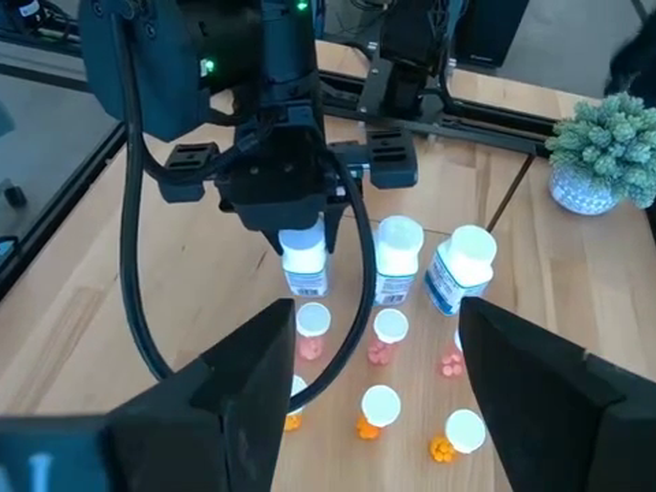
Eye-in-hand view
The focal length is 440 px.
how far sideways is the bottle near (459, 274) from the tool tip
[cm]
Around 8.7 cm right.
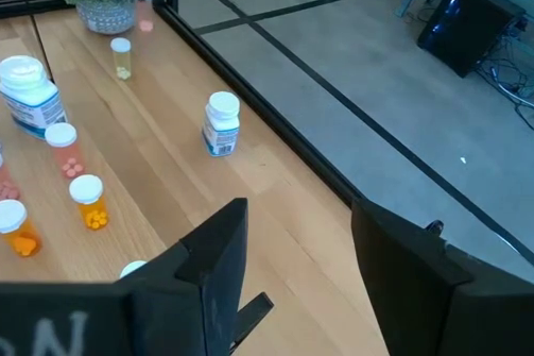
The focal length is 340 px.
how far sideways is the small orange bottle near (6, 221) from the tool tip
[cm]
Around 21.5 cm left.
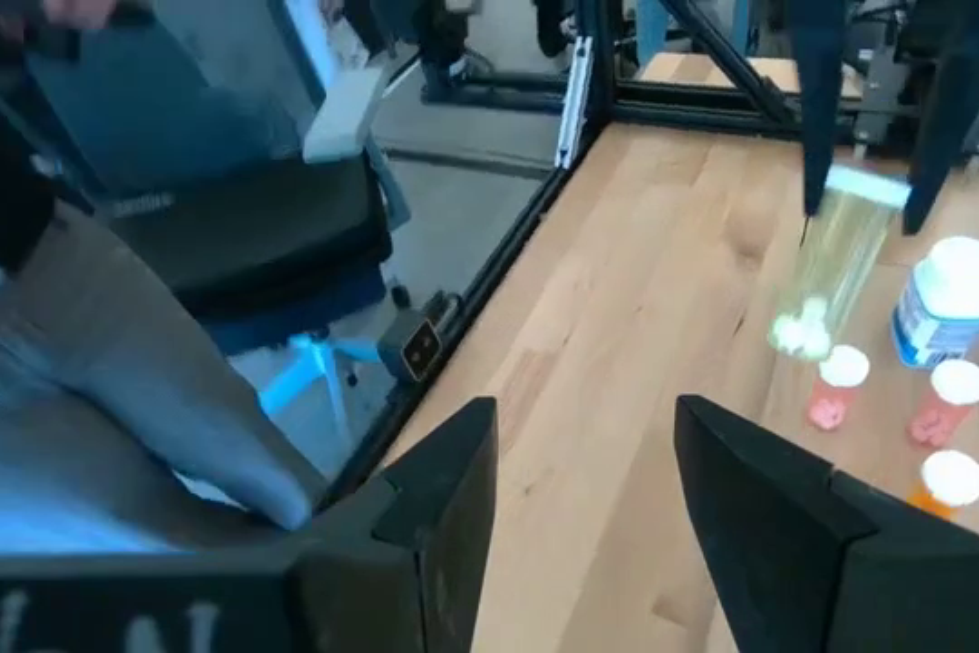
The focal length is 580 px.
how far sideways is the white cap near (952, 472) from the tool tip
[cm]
Around 19.7 cm right.
